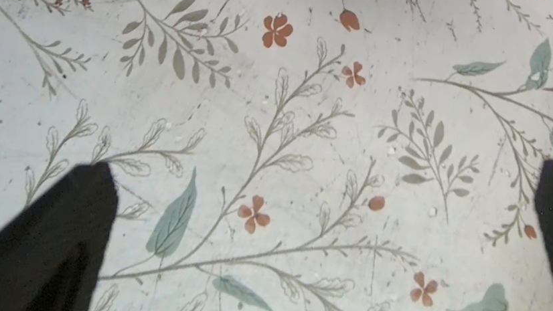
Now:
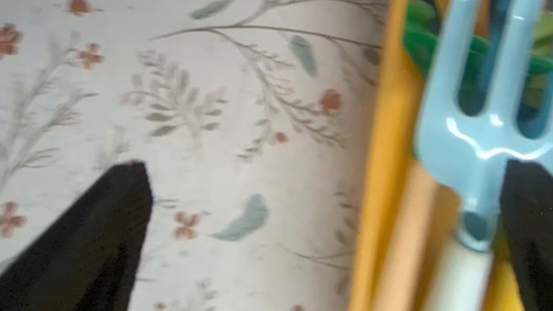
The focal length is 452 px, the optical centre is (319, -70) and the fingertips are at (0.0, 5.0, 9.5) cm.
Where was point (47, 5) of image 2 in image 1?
[321, 10]
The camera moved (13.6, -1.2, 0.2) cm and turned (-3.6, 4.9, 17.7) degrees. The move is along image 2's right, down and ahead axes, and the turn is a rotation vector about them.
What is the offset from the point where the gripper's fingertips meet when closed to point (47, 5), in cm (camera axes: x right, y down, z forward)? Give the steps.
Match in image 1: (321, 10)
Lens distortion: small
Corrected for the turn = (321, 10) rotated by (3.6, -4.9, -17.7) degrees = (303, -17)
Disparity in x = 303 - 47 = 256 px
Pixels from centre = 303 - 319 = -16 px
Depth = (focal length × move right - pixels from centre × move ahead) / disparity = (452 × 13.6 - (-16) × 0.2) / 256 = (6147.2 - (-3.2)) / 256 = 6150.4 / 256 = 24.0 cm
Right of the camera ≈ -14.5 cm
Down from the camera ≈ 3.7 cm
From the fingertips = (right, down, depth) - fingertips = (-14.5, 3.7, 24.0) - (0.0, 5.0, 9.5) = (-14.5, -1.3, 14.5) cm
Is that point where the fingertips would close? no
